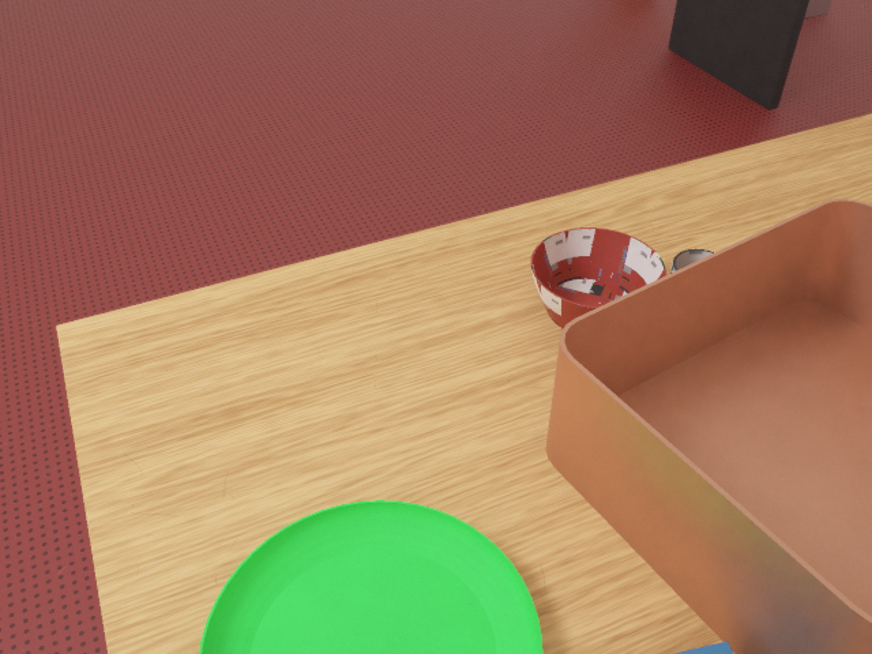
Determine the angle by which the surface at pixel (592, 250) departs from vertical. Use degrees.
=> approximately 20°
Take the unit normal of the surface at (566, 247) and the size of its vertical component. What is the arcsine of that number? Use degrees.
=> approximately 19°
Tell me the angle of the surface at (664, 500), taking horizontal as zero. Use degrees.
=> approximately 90°
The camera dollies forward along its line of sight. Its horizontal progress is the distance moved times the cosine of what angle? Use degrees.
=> approximately 41°
